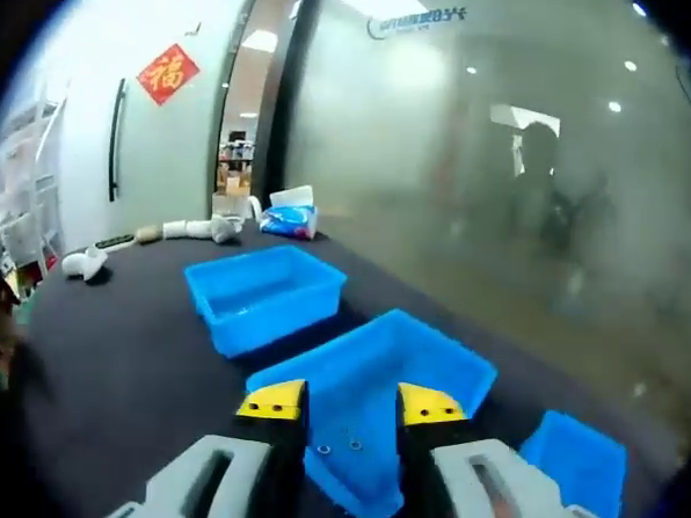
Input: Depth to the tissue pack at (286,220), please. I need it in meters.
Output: Roughly 0.51 meters
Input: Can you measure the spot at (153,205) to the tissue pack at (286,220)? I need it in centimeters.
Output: Roughly 134 centimeters
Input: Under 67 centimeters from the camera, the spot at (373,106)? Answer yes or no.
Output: Yes
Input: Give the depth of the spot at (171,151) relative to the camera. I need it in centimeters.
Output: Roughly 114 centimeters
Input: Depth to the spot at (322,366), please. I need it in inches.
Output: Roughly 7 inches
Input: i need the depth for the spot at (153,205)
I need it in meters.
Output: Roughly 1.20 meters
